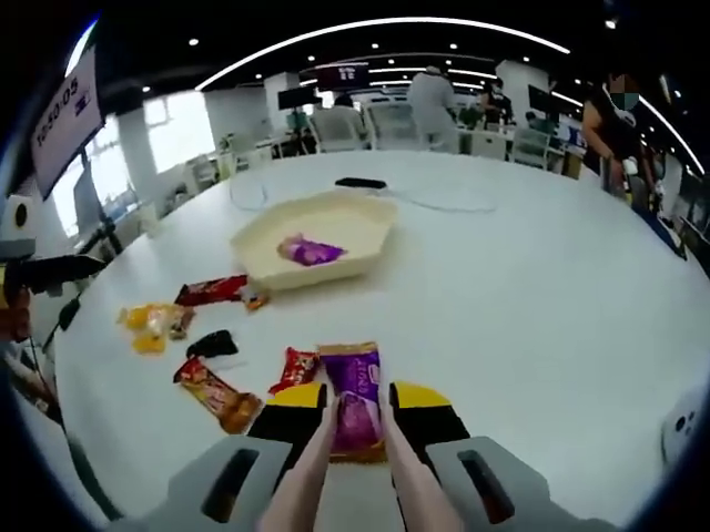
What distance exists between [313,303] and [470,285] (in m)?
0.152

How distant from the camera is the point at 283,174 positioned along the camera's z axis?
2.208 ft

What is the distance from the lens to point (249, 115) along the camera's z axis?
4.264 meters

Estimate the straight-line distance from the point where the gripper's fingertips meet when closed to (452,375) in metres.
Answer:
0.058

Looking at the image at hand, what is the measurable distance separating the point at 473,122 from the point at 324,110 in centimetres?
181.3

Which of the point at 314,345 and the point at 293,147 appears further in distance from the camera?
the point at 293,147

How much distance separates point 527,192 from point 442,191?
9.26 inches

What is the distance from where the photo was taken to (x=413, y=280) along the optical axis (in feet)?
0.742

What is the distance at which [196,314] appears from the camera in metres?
0.215

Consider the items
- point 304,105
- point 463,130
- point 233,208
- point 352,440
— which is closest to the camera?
point 352,440

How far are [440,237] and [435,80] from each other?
2.108 meters

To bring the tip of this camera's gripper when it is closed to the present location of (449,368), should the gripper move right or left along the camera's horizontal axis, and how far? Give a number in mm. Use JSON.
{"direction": "right", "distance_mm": 53}

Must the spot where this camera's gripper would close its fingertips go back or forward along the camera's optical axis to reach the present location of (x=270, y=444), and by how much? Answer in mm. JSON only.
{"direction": "back", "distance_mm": 73}

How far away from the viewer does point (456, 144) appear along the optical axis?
6.401 ft

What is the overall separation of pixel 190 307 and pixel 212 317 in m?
0.041

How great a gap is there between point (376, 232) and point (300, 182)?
14.75 inches

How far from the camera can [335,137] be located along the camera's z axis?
1.843 meters

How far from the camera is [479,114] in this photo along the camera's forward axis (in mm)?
2104

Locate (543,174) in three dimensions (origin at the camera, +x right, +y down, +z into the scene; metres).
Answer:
(0.656, -0.359, 0.589)

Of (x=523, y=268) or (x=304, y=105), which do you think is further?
(x=304, y=105)

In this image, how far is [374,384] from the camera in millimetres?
126

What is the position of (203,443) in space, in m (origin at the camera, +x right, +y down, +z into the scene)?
(-0.112, 0.122, 0.108)

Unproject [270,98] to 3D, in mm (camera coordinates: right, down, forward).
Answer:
(-2179, -4350, 4241)

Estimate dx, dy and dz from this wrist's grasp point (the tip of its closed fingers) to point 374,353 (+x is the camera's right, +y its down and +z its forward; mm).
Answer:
(-2, -6, 16)

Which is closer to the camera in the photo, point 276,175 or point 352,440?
point 352,440

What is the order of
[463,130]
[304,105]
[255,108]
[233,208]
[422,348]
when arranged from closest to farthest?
[422,348] < [233,208] < [463,130] < [304,105] < [255,108]

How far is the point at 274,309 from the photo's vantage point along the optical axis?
0.212 metres
